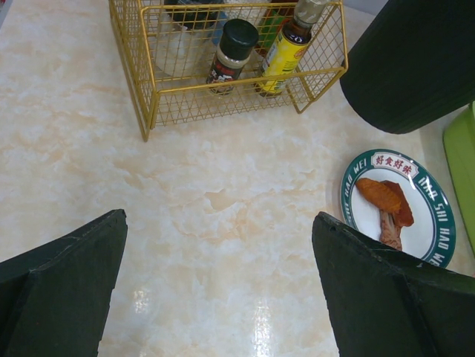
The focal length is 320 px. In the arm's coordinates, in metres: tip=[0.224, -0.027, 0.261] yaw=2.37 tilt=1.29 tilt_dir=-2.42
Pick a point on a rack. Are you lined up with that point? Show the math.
Rack: at (142, 25)
Spot straight below the gripper: (160, 278)
Offset right in the image ≈ -0.050 m
Offset up in the image ≈ 0.218 m
Image right, in the arm's axes = (cos(yaw), sin(yaw)) = (cos(2.37), sin(2.37)) = (-0.717, 0.697)
Image up, in the arm's axes = (-sin(yaw), cos(yaw)) = (-0.697, -0.717)
Move = offset right · image right + offset up · image up = -0.050 · (-0.717, 0.697) + 0.218 · (-0.697, -0.717) = (-0.116, -0.191) m
Target = tip + move = (0.224, -0.027) + (-0.116, -0.191) = (0.108, -0.218) m
Length of the move = √((-0.116)² + (-0.191)²) = 0.223 m
Lined up (within 0.02 m)? 0.223 ≥ 0.02, so no
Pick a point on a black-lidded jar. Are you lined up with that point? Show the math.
Black-lidded jar: at (240, 37)
Spot straight below the gripper: (160, 278)
Offset right in the image ≈ 0.053 m
Offset up in the image ≈ 0.238 m
Image right, in the arm's axes = (cos(yaw), sin(yaw)) = (cos(2.37), sin(2.37)) = (-0.717, 0.697)
Image up, in the arm's axes = (-sin(yaw), cos(yaw)) = (-0.697, -0.717)
Move = offset right · image right + offset up · image up = 0.053 · (-0.717, 0.697) + 0.238 · (-0.697, -0.717) = (-0.204, -0.134) m
Target = tip + move = (0.224, -0.027) + (-0.204, -0.134) = (0.020, -0.161) m
Length of the move = √((-0.204)² + (-0.134)²) = 0.244 m
Lined up (within 0.02 m)? 0.244 ≥ 0.02, so no
